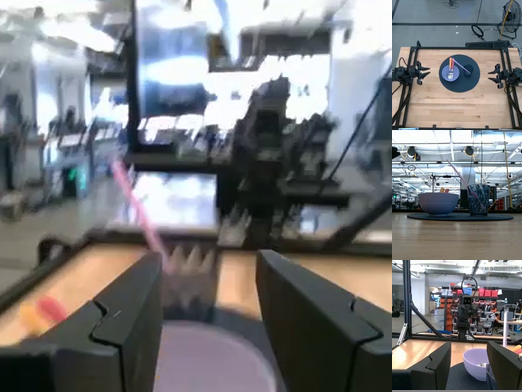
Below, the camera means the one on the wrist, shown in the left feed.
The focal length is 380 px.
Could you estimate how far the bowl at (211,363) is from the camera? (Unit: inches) Approx. 12.8 inches.
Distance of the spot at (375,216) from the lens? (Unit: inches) Approx. 27.7 inches.
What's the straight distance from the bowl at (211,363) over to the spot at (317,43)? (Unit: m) Approx. 4.816 meters.
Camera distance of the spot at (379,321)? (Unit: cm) Approx. 6.6 centimeters.
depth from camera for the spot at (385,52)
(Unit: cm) Approx. 439.1 centimeters.
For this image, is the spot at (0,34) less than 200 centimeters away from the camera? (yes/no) No.
